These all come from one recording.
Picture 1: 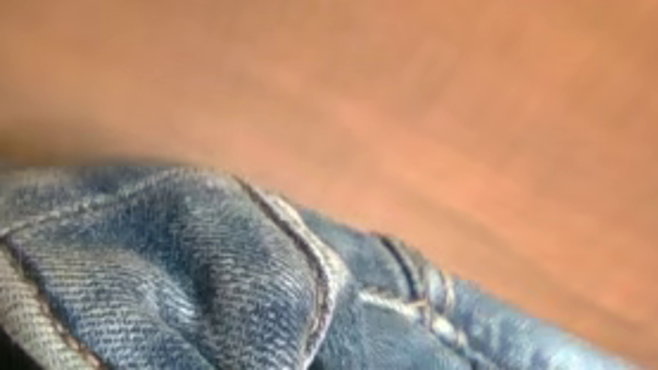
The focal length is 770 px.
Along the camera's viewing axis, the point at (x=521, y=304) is 8 in out.
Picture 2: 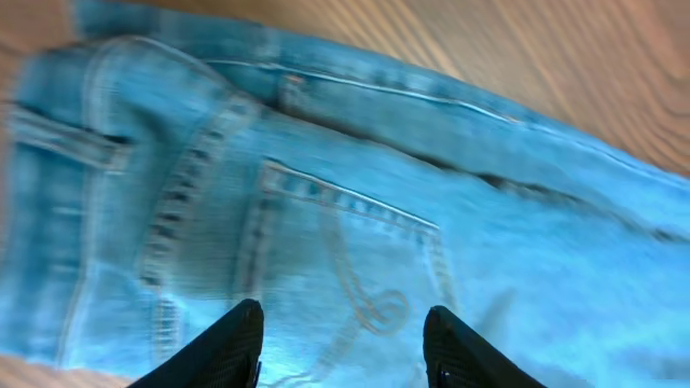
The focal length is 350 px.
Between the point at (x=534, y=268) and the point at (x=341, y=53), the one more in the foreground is the point at (x=341, y=53).
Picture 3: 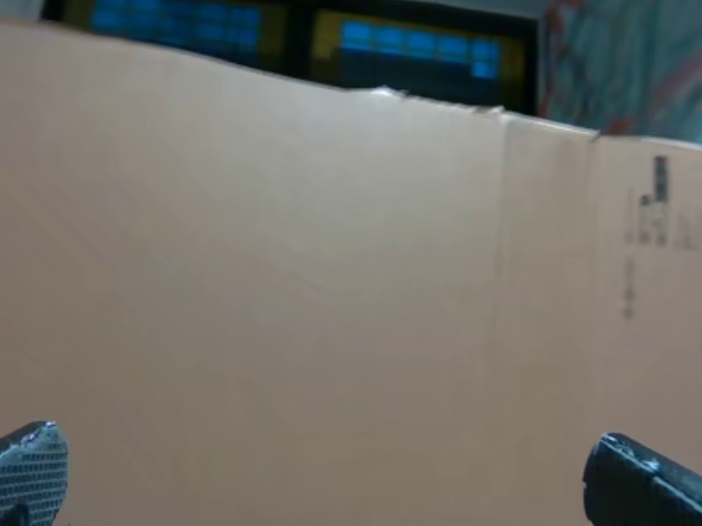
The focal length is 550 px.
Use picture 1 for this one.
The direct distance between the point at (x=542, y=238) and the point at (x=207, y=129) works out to 4 in.
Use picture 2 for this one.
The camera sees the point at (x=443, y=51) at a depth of 8 in.
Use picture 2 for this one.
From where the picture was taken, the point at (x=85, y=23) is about 7 in away.
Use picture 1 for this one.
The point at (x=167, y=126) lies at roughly 6 in from the camera.
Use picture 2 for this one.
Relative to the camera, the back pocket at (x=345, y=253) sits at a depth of 9 in.
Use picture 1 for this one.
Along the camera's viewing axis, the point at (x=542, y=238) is 8 in out.
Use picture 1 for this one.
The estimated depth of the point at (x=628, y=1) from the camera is 9 in.
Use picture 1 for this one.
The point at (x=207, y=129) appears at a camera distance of 6 in.
